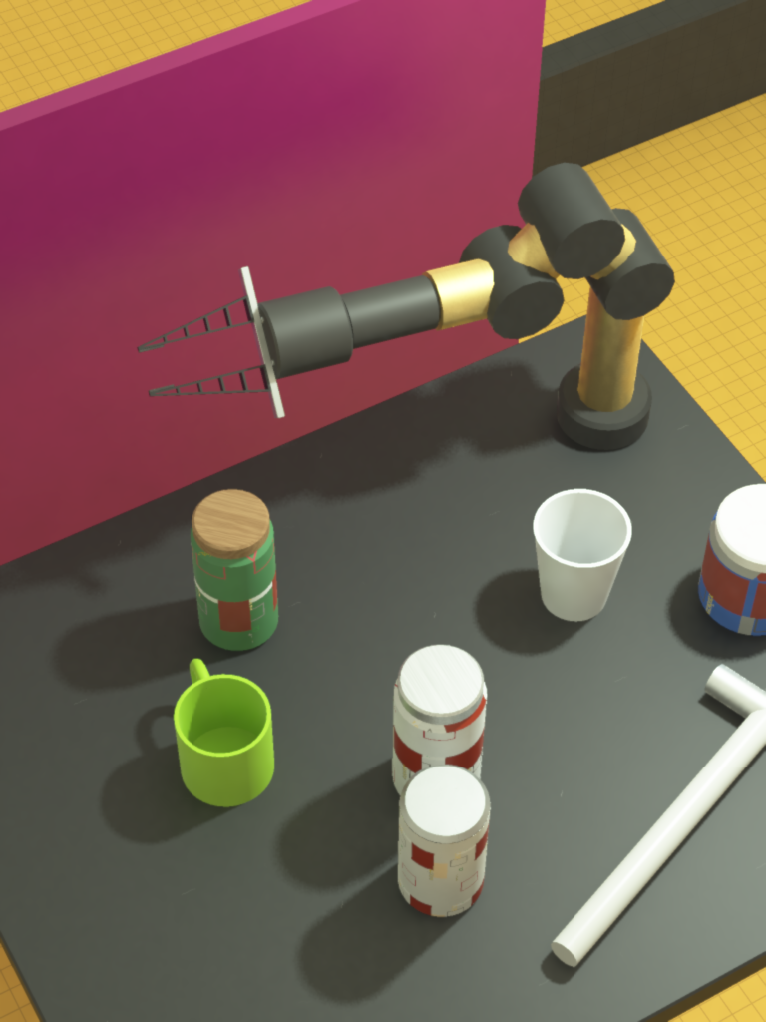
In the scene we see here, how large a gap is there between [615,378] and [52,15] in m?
1.864

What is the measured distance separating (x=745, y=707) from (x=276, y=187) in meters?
0.624

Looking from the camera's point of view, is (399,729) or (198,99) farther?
(198,99)

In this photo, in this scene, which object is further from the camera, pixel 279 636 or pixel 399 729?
pixel 279 636

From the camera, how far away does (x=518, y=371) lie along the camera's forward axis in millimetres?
1991

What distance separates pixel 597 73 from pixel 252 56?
4.536 feet

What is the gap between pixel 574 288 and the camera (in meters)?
3.092

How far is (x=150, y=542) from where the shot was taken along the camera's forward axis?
1.868 m

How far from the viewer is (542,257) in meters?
1.727

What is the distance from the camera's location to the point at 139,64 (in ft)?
5.828

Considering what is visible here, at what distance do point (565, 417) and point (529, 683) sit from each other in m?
0.271

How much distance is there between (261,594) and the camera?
68.70 inches

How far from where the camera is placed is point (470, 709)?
5.253ft

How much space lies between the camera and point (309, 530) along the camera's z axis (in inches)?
73.91

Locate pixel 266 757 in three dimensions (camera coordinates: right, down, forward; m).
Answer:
(-0.091, 0.192, 1.688)

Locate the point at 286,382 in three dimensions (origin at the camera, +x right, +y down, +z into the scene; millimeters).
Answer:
(-96, -127, 2150)

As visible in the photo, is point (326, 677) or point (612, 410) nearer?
point (326, 677)

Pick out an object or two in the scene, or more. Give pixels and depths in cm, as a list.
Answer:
- jar (438, 713): 159.4 cm
- cup (579, 540): 182.5 cm
